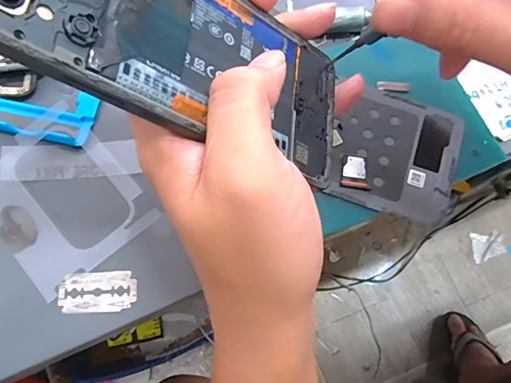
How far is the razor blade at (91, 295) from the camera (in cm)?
23.4
